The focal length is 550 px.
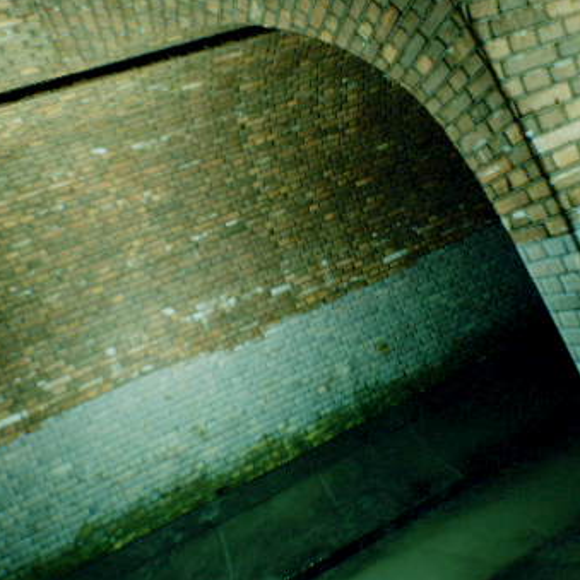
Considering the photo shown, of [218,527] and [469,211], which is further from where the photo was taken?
[469,211]

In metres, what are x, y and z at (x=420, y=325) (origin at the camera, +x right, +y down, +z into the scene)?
(1.80, 0.45, 7.43)

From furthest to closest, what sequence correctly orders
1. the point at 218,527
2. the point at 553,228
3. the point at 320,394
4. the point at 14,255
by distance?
the point at 320,394, the point at 218,527, the point at 14,255, the point at 553,228

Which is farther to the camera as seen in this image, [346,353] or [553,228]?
[346,353]

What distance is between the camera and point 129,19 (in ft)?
12.0

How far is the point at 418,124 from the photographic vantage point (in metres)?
7.11

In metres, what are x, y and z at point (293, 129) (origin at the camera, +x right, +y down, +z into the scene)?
(0.06, -1.98, 6.48)

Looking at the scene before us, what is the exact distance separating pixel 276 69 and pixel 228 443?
4.42 m

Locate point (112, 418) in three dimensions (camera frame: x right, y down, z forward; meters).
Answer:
(-2.04, 1.44, 6.81)

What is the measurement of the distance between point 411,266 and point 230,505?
3740 mm

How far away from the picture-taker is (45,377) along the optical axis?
6.71 meters

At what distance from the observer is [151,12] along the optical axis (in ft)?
11.7

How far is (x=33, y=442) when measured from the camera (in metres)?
6.69

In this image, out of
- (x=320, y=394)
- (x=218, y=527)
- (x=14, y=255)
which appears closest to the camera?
(x=14, y=255)

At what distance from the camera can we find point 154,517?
22.4 ft

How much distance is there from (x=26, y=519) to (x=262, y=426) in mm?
2714

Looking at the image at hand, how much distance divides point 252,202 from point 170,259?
47.7 inches

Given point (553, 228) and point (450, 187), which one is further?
point (450, 187)

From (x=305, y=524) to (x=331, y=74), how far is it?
5.02 m

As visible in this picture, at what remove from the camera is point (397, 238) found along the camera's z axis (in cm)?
744

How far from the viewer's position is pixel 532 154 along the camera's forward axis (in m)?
2.32

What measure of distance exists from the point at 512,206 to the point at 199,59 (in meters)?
3.19

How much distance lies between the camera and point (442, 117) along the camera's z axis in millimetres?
2801
